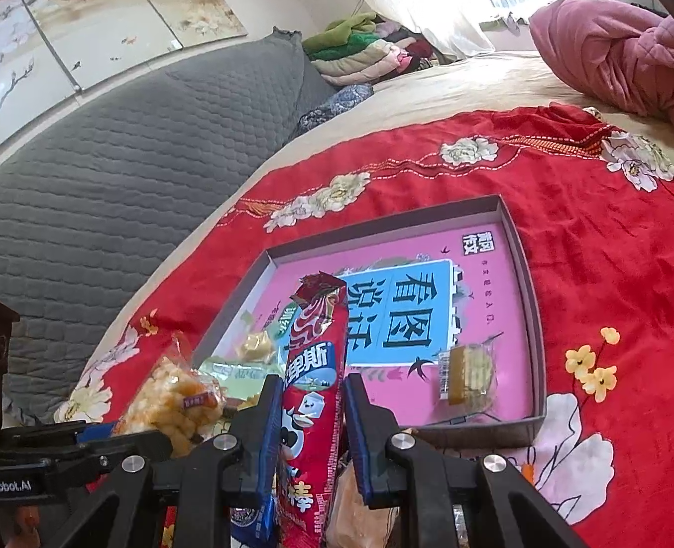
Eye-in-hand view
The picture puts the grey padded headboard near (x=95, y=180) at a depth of 59.5 cm.
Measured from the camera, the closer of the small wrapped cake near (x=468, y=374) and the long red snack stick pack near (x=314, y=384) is the long red snack stick pack.
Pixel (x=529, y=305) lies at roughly 17.7 cm from the camera.
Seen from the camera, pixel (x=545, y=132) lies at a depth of 33.8 cm.
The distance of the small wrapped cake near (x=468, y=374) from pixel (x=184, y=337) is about 37.9 cm.
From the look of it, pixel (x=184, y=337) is 39.1 cm from the camera.
